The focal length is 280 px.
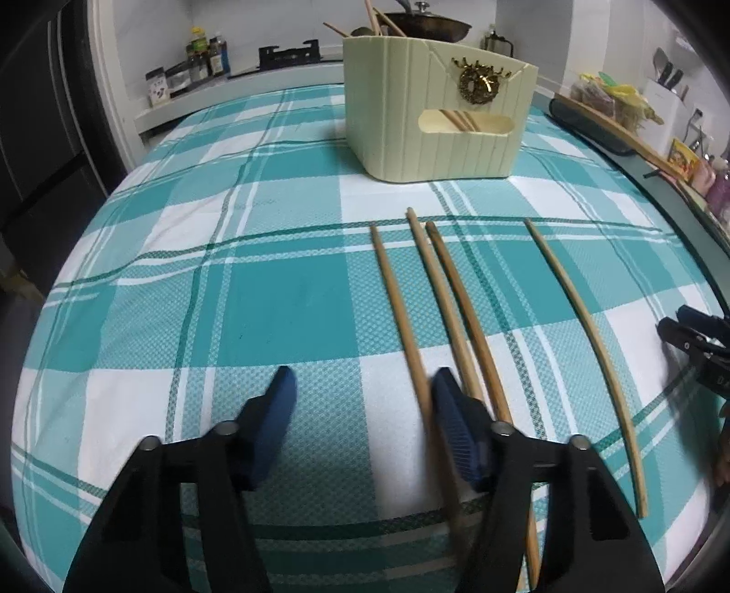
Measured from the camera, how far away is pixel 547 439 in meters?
0.100

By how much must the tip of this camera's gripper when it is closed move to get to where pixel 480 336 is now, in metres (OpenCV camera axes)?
(0.059, -0.018, 0.001)

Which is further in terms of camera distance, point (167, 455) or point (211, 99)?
point (211, 99)

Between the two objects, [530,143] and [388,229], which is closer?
[388,229]

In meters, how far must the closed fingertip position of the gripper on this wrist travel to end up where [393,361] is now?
0.017

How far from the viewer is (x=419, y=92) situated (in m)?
0.158

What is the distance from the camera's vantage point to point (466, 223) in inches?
7.50

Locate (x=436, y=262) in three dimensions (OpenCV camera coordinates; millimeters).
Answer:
(45, -24, 165)

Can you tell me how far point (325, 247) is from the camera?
17.5 centimetres

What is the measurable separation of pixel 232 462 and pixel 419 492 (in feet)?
0.242

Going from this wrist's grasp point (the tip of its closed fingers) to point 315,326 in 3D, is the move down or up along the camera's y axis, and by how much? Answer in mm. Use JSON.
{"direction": "up", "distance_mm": 22}

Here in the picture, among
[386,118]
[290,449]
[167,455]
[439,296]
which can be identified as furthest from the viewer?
[386,118]

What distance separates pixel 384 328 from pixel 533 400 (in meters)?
0.084

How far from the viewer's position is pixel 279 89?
48.4 cm

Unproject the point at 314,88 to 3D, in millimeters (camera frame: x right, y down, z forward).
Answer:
(-105, -467, 479)

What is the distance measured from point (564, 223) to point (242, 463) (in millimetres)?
281

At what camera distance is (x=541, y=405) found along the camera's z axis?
4.33 inches

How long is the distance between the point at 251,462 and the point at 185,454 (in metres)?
0.022

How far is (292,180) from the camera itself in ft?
0.746

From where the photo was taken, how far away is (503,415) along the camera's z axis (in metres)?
0.107

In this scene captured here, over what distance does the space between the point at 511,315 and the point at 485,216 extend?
94mm

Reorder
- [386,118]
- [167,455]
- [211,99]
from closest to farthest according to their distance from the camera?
[167,455] < [386,118] < [211,99]

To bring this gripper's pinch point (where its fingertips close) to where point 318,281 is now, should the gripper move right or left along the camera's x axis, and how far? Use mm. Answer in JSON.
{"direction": "left", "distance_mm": 25}

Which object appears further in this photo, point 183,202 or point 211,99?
point 211,99

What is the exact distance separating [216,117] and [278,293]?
20.07 inches

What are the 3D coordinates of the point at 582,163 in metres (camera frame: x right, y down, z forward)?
(0.350, -0.220, 0.303)

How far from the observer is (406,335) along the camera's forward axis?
13.6 cm
